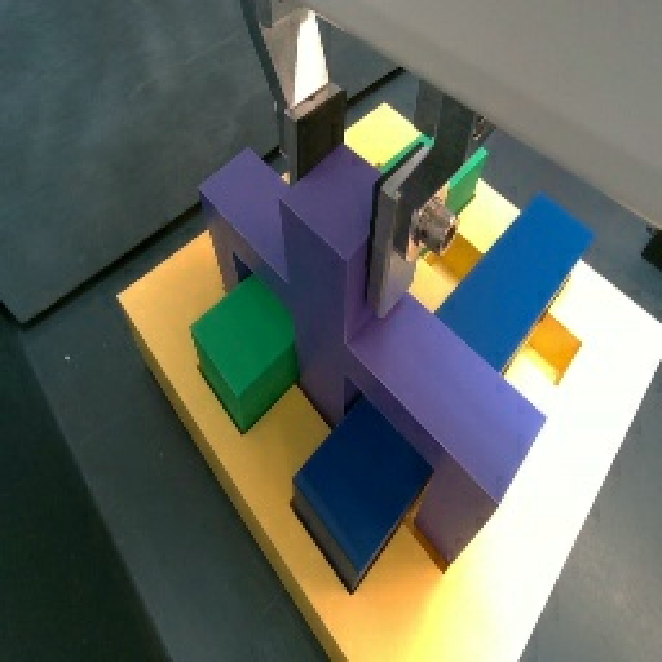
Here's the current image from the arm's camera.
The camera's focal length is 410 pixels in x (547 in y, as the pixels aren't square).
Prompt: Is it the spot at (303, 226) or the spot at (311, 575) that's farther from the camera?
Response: the spot at (311, 575)

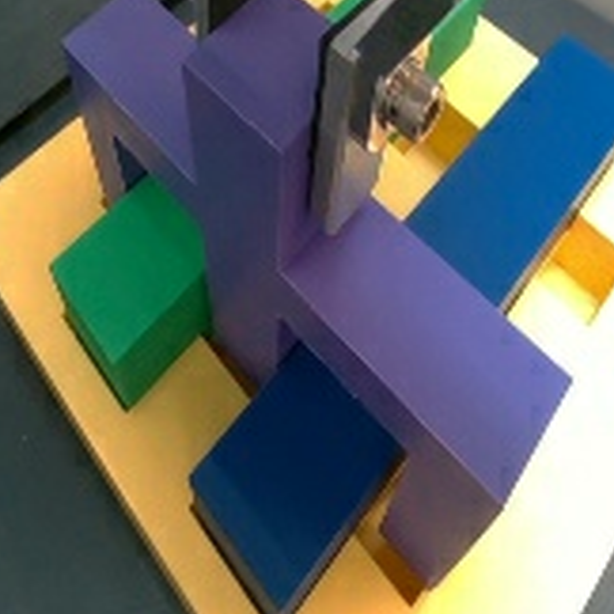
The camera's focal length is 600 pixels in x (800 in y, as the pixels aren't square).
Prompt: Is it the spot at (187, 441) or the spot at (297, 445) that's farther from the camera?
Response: the spot at (187, 441)

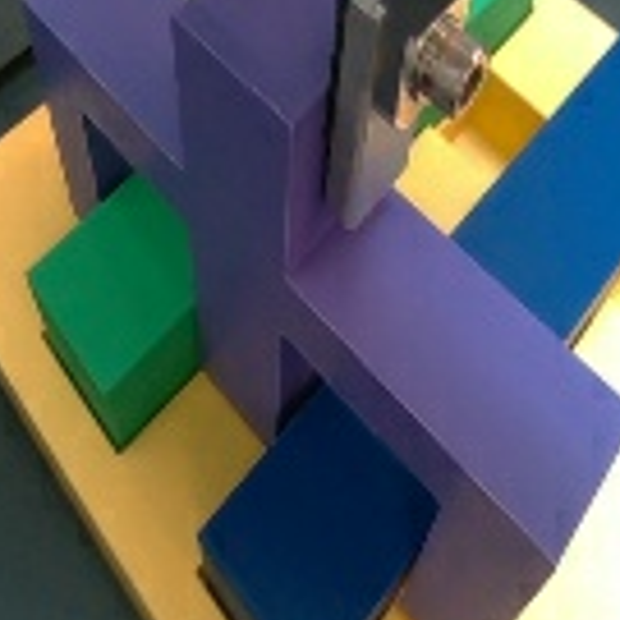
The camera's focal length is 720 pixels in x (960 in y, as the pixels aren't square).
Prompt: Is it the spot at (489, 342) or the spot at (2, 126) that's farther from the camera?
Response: the spot at (2, 126)

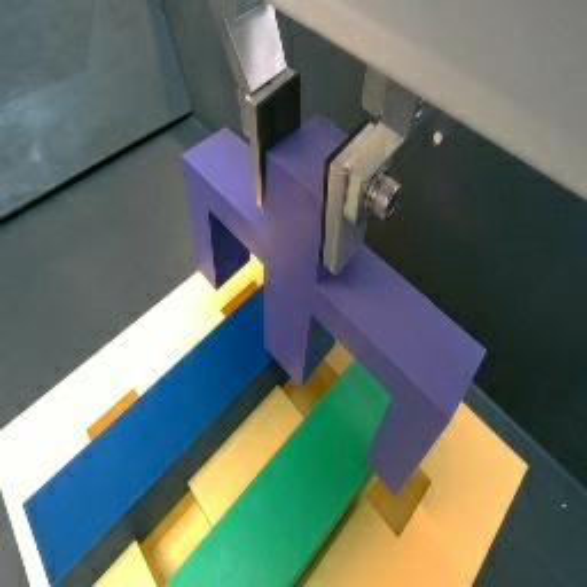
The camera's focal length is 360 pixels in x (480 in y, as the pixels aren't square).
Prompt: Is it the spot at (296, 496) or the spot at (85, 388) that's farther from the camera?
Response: the spot at (85, 388)

